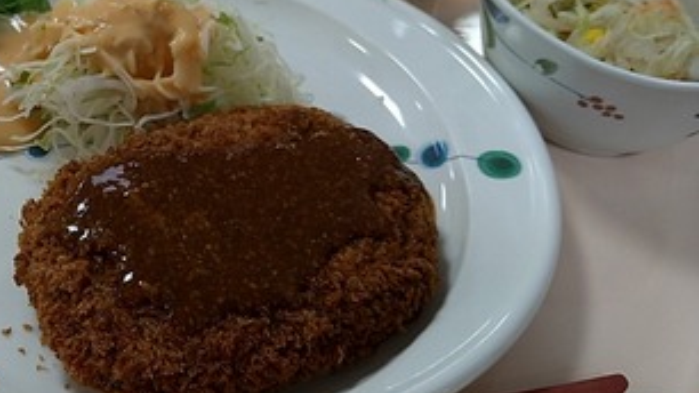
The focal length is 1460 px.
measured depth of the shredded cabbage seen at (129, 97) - 47 cm
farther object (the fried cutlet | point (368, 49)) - point (368, 49)
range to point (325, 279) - 39 cm
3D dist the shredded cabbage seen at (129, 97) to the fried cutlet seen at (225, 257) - 10 cm
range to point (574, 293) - 43 cm
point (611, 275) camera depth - 43 cm
